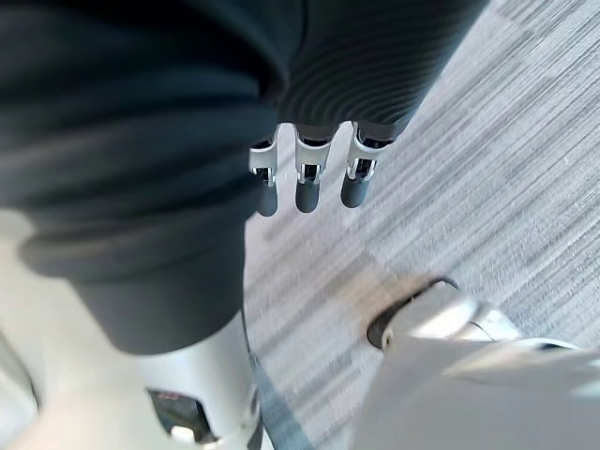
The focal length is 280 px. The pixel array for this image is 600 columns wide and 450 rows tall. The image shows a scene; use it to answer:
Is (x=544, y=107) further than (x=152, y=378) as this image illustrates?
Yes

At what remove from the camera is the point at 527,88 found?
1.852 feet

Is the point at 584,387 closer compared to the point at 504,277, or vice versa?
the point at 584,387

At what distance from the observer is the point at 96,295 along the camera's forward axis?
2.24 inches

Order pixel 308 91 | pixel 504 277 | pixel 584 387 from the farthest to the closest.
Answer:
pixel 504 277
pixel 584 387
pixel 308 91

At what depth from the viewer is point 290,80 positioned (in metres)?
0.058

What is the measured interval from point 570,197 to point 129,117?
704mm

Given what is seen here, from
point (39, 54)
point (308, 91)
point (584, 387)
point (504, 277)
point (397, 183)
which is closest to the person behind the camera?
point (39, 54)

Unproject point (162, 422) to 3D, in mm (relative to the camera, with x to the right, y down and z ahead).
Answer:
(-33, 47, 72)

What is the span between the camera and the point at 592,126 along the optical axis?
0.514 m

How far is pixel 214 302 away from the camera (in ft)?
0.216

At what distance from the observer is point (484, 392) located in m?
0.184

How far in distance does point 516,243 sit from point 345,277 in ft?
1.052

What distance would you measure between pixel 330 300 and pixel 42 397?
0.480m

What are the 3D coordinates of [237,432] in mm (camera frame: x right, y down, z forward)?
(-15, 53, 76)

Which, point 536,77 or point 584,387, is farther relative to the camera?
point 536,77

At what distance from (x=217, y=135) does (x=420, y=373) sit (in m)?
0.247

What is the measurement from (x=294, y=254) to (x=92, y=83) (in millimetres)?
639

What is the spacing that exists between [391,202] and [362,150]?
51.1 cm

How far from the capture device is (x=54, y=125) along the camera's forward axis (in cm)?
4.0

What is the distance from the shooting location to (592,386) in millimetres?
153

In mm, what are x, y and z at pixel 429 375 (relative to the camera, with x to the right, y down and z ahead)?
(106, 107, 219)

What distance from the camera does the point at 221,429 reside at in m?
0.074
